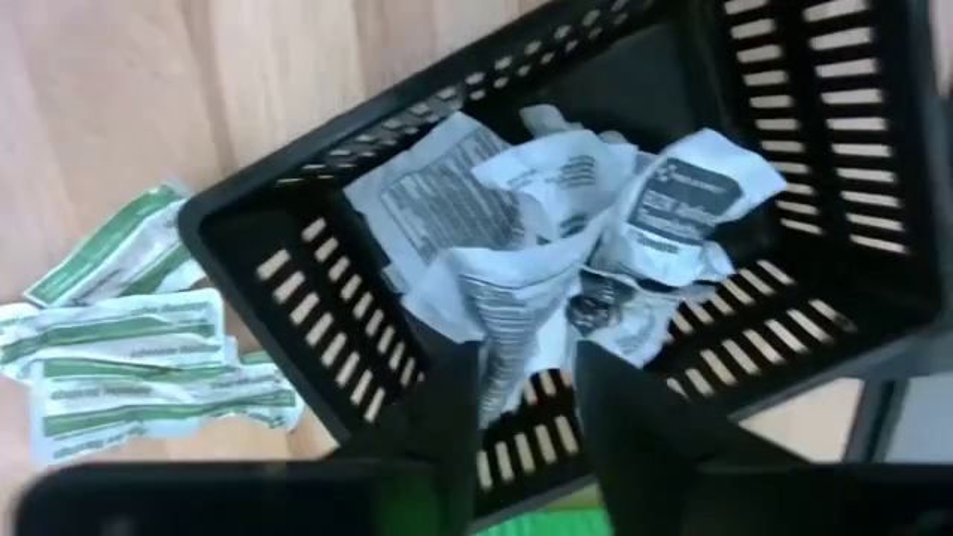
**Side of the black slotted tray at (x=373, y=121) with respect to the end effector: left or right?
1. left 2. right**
1. left

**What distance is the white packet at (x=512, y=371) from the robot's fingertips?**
1.4 cm.

